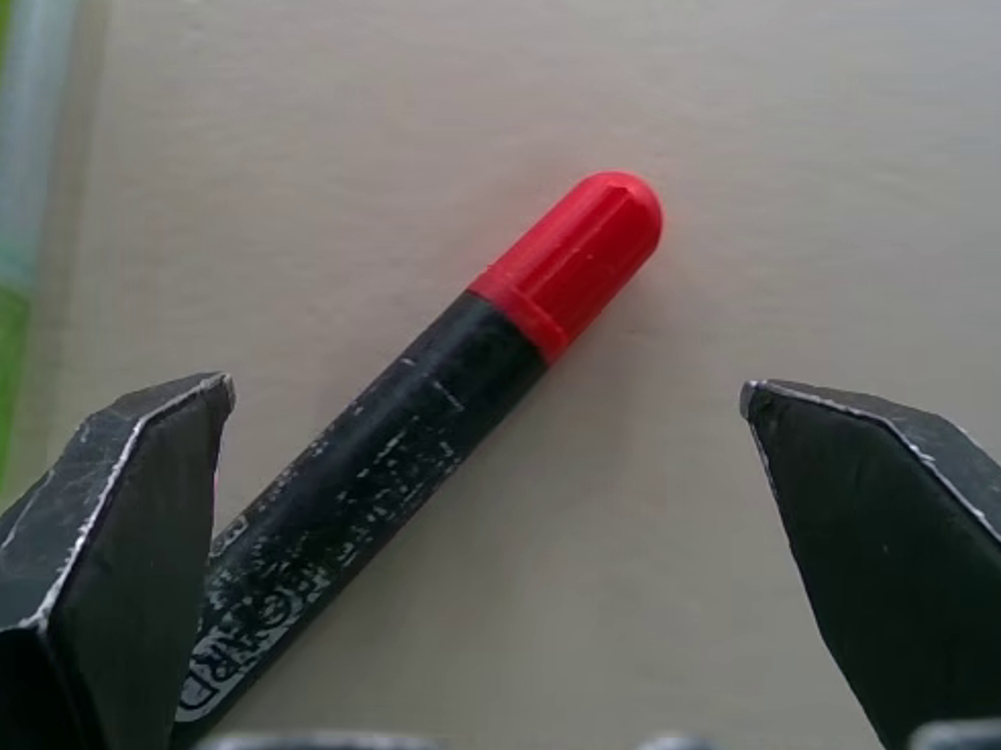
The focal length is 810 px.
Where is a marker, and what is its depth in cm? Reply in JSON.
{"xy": [337, 506], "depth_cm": 11.5}
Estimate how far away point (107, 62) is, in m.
0.148
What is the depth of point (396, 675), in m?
0.123
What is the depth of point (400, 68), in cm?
14.8
